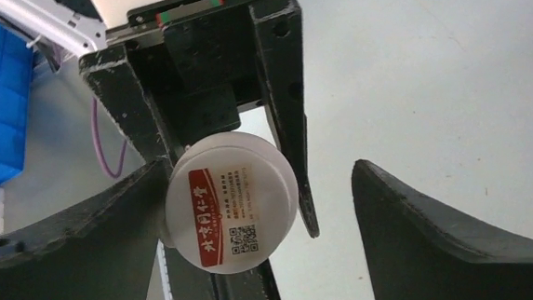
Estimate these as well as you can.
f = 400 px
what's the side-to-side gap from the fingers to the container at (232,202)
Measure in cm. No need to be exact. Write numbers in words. left: one centimetre
